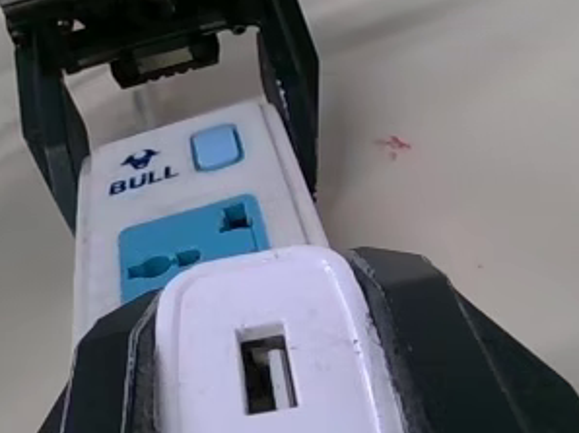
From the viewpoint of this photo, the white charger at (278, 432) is 0.069 m away.
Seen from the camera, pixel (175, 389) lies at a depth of 0.074 m.
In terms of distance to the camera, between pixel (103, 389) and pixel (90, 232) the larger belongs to pixel (90, 232).
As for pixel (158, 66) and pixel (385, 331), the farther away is pixel (158, 66).
